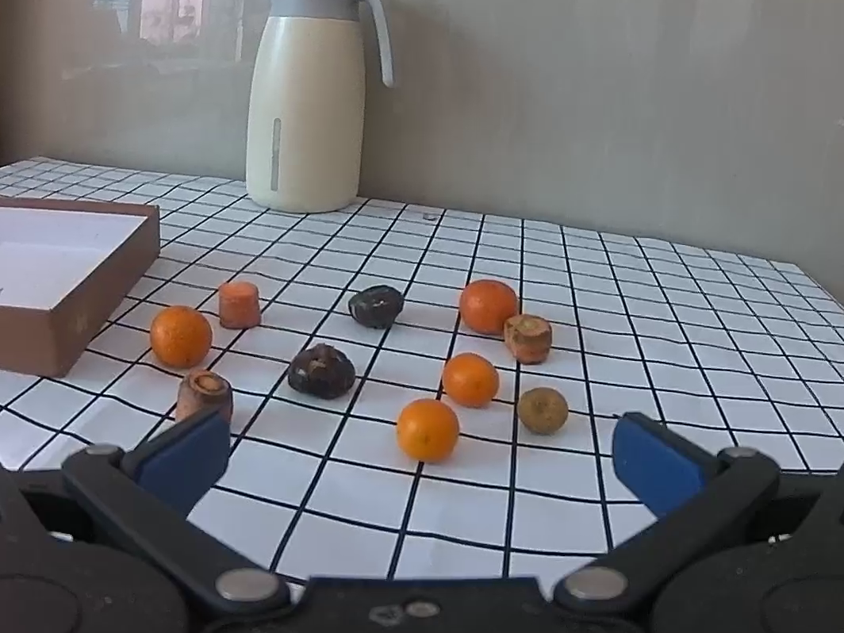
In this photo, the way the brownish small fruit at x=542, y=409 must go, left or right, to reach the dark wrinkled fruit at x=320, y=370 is left.
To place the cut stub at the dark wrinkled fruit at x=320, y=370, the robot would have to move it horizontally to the left in the image.
